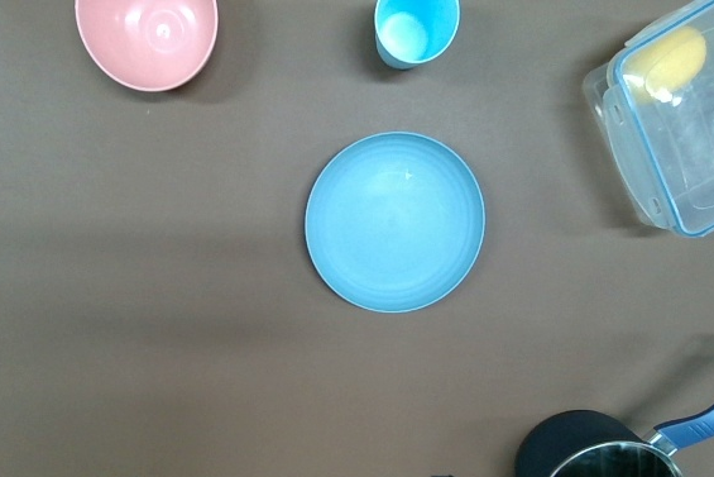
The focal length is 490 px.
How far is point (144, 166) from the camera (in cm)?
54.6
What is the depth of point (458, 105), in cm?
53.2
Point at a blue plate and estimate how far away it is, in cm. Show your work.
Pixel: (394, 209)
Edge pixels: (306, 222), (484, 222)
Apparent size = 484 − 306 = 178 px
Real size ≈ 20.1 cm
Distance = focal length × real size ÷ apparent size = 490 × 20.1 ÷ 178 = 55.3 cm
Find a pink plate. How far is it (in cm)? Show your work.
Pixel: (149, 44)
Edge pixels: (85, 45), (212, 45)
Apparent size = 212 − 85 = 127 px
Real size ≈ 12.3 cm
Distance = focal length × real size ÷ apparent size = 490 × 12.3 ÷ 127 = 47.5 cm
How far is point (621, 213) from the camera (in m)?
0.56
